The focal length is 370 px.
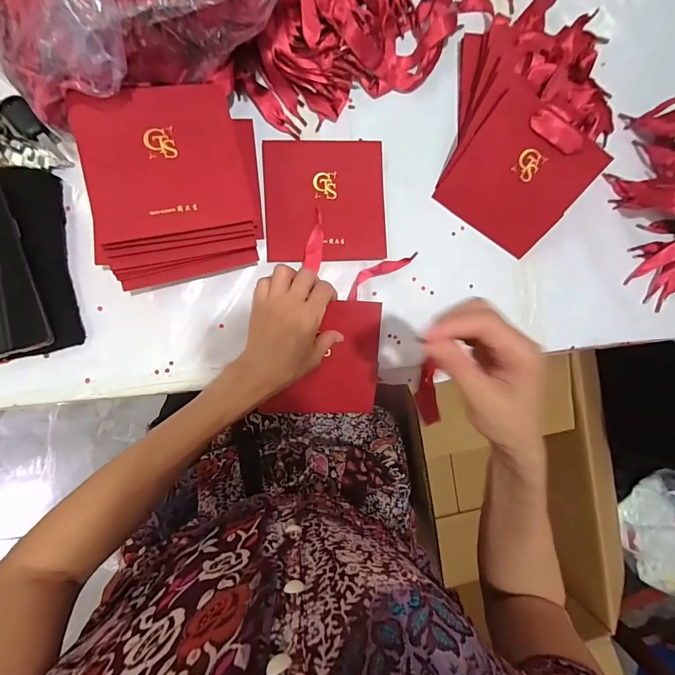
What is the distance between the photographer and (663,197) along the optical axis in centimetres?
46.6

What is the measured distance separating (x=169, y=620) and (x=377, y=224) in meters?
0.405

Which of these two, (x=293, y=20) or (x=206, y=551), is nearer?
(x=206, y=551)

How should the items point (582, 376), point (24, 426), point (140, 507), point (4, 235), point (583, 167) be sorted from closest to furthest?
point (140, 507) < point (4, 235) < point (583, 167) < point (582, 376) < point (24, 426)

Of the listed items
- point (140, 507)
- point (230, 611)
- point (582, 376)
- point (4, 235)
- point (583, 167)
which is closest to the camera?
point (230, 611)

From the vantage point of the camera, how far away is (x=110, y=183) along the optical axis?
1.115 ft

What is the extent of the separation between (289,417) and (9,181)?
0.401 m

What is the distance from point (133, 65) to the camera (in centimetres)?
34.3

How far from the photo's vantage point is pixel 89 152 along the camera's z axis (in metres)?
0.334

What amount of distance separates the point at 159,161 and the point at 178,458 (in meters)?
0.273

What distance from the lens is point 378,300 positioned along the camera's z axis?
0.458 m

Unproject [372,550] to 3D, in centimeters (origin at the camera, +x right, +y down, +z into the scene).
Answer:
(2.7, 16.2, 28.5)

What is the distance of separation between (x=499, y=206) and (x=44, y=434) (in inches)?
53.24

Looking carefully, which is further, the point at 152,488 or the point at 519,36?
the point at 519,36

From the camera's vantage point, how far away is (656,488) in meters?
0.881

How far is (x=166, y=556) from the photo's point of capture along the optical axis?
0.289 meters

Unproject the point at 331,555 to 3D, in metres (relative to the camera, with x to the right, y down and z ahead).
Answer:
(-0.004, 0.154, 0.265)

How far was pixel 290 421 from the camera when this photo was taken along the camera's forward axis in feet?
1.722

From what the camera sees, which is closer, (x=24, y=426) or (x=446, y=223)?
(x=446, y=223)

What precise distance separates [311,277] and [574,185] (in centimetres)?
32.4

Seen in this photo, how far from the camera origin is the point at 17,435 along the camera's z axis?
43.79 inches

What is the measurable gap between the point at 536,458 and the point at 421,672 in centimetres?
16.8

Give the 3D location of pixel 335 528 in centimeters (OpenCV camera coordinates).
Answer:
(-0.1, 15.8, 30.9)
